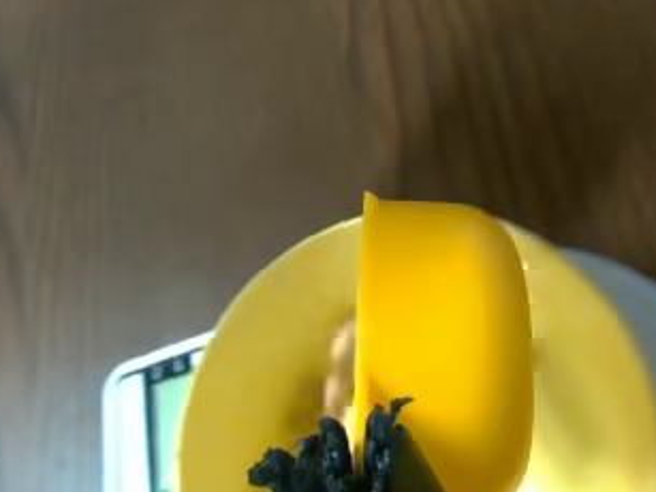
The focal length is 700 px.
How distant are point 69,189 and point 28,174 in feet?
0.107

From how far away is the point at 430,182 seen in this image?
0.284 meters

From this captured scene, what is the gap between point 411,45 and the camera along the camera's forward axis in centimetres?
31.6

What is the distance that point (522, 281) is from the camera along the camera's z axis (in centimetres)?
12.8

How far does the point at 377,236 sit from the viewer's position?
4.95 inches

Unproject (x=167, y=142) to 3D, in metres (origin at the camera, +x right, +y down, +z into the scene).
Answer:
(-0.079, -0.052, 0.345)

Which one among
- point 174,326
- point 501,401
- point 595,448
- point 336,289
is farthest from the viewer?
point 174,326

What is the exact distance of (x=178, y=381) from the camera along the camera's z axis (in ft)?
0.877

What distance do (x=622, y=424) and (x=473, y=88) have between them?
0.182 metres

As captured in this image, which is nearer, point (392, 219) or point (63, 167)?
point (392, 219)

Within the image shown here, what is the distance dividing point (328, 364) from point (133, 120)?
201 millimetres

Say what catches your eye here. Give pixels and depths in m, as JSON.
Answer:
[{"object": "scoop", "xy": [449, 351], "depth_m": 0.117}, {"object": "bowl", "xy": [248, 392], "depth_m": 0.201}]

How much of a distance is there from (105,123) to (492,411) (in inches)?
11.98

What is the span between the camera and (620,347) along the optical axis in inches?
5.98

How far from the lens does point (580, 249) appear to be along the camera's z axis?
25.2cm

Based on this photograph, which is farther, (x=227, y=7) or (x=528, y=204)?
(x=227, y=7)

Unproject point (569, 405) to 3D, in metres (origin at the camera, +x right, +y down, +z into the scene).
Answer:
(0.055, 0.036, 0.156)

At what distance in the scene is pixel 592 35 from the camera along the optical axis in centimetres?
28.6
